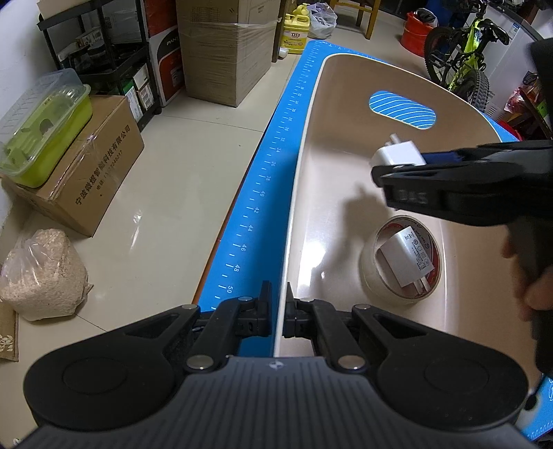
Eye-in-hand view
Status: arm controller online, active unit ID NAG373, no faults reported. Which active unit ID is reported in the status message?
The active unit ID reported is NAG373.
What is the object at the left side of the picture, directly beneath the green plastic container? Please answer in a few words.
A brown cardboard box.
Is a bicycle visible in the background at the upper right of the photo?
Yes, a bicycle is visible there.
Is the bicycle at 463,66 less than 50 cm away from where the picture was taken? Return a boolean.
False
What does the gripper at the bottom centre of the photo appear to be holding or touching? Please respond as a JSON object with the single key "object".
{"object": "the edge of the beige bin"}
